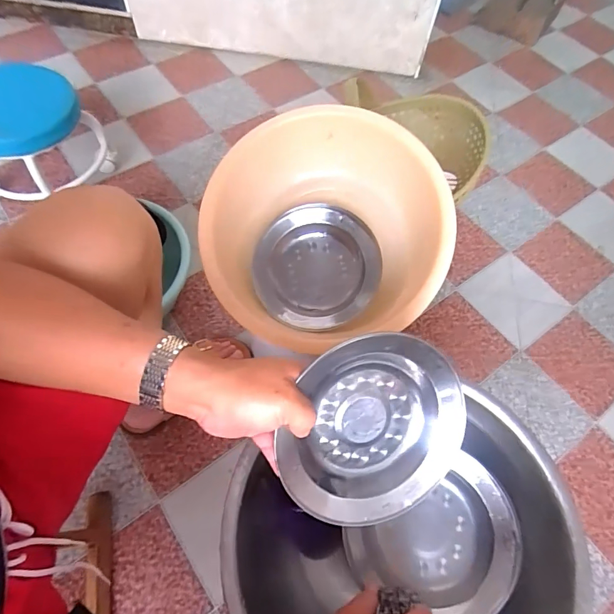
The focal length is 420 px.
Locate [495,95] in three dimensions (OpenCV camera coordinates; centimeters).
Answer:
(57.3, -64.5, 128.1)

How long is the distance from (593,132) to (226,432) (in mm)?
1375

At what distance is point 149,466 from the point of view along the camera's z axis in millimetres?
746

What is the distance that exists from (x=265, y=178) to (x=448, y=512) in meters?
0.52

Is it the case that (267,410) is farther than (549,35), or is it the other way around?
(549,35)

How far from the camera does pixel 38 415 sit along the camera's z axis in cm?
40.1

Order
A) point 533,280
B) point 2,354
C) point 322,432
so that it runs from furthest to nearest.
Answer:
point 533,280 > point 322,432 > point 2,354

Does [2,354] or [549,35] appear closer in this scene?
[2,354]

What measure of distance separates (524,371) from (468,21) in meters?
1.26

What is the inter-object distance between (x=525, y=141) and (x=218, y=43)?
3.196ft

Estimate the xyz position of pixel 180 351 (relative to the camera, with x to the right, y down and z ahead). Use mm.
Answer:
(-103, 36, 339)

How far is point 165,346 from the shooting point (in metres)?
0.34

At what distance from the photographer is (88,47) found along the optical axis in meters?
1.40

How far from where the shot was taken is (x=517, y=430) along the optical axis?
1.631ft

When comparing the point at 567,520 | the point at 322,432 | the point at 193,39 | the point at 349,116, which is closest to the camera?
the point at 322,432

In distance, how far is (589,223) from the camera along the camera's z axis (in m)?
1.06

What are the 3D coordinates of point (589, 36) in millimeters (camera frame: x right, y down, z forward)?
(938, -901, 1401)

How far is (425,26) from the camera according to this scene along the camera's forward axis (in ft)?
3.70

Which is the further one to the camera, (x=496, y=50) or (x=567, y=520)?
(x=496, y=50)

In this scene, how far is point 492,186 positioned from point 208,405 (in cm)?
103.2

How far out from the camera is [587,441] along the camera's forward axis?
31.52 inches

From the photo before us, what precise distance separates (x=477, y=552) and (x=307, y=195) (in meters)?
0.54

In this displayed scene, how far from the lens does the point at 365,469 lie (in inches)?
16.56
